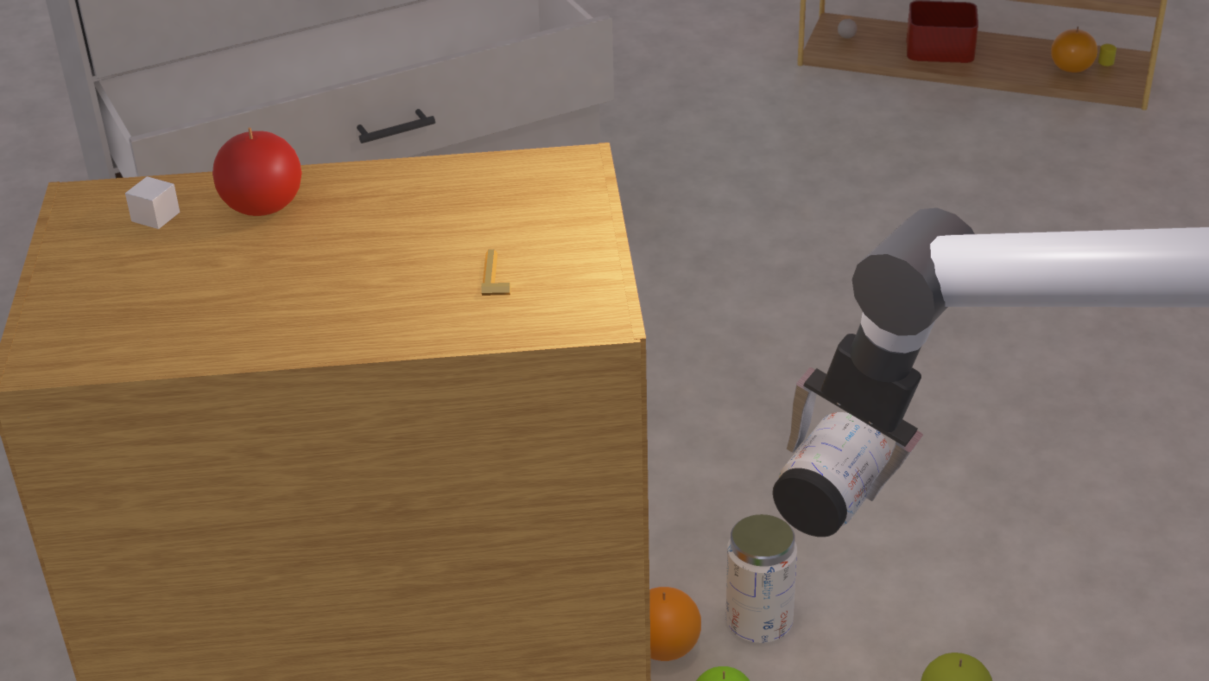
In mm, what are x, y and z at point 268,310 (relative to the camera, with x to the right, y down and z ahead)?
(-268, -24, 1387)

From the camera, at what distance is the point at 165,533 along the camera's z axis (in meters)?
1.414

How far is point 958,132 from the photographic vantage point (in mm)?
2870

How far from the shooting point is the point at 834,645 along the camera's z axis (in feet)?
6.488

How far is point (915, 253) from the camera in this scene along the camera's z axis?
4.667 feet

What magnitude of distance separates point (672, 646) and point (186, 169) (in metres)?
0.846

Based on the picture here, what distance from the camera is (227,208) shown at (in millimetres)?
1508

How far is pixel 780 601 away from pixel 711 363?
52.6cm

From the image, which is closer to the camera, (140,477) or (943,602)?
(140,477)

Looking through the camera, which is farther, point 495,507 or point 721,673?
point 721,673

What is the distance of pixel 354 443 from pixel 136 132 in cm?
112.4

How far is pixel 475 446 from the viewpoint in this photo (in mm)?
1389

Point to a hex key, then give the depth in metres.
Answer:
(490, 276), 1.401 metres

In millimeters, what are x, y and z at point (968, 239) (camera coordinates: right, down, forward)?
(297, -82, 1416)

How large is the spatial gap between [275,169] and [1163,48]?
2094mm

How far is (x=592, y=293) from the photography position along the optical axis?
1.394 metres

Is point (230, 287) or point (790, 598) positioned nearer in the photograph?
point (230, 287)

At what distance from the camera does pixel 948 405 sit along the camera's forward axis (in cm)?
231.1
